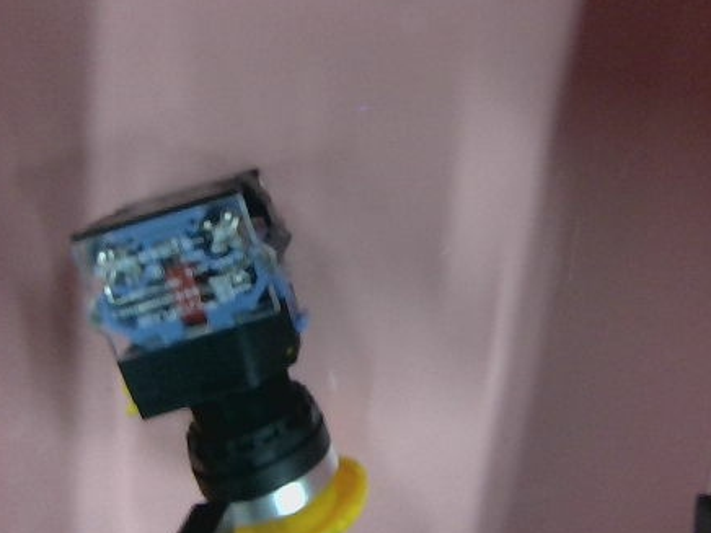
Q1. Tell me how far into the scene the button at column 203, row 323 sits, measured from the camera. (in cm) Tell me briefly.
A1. Approximately 14.4cm.

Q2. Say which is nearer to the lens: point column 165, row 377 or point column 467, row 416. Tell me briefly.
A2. Point column 165, row 377 is nearer.

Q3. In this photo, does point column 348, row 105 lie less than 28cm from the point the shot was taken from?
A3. yes

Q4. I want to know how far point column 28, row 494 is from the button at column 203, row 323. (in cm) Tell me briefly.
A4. It comes to 8.1cm.

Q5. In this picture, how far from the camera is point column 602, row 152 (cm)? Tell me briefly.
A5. Somewhere near 16.7cm.

